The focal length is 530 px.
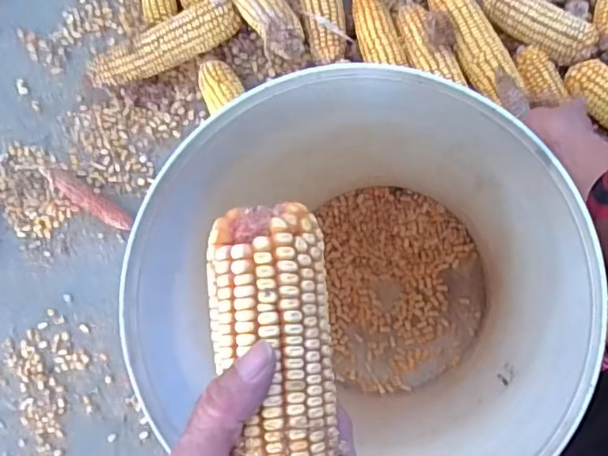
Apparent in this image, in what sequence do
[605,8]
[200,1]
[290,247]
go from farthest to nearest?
[200,1]
[605,8]
[290,247]

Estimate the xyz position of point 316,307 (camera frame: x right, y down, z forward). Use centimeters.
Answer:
(0.6, 3.5, 22.7)

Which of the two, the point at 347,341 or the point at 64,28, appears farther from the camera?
the point at 64,28

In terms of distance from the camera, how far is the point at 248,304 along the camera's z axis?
0.219 m

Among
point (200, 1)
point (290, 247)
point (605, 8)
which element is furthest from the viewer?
point (200, 1)

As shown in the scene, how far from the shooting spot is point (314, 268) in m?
0.230

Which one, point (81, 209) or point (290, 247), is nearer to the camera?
point (290, 247)

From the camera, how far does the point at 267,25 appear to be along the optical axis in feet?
2.164

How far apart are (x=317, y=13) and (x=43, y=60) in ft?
1.234

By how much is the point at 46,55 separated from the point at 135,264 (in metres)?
0.538

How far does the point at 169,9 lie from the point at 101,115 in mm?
161

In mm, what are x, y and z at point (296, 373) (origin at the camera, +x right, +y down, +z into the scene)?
(-3, 60, 214)

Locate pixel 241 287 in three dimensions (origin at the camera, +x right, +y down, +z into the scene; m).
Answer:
(-0.025, 0.026, 0.221)

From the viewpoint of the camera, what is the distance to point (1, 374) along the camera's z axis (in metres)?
0.742

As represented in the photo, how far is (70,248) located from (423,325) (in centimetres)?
48.1

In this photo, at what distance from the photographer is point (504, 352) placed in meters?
0.478

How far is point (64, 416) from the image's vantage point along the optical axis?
0.724 metres

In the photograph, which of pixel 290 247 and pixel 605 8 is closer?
pixel 290 247

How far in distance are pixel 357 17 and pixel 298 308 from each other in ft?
1.759

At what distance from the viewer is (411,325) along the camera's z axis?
2.127 feet

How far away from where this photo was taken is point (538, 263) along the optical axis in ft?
1.312

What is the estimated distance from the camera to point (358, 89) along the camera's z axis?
1.168ft

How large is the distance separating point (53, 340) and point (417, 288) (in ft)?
1.609
